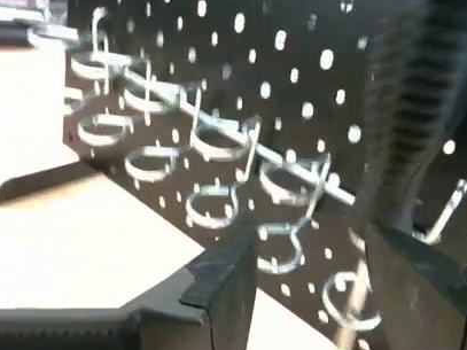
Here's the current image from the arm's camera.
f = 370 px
1. Tool tip moves 4 centimetres along its heading. Still short of the peg board at (x=312, y=5) afterwards?
yes
2. Which direction along the image's vertical axis must the gripper shift to point at the peg board at (x=312, y=5)?
up
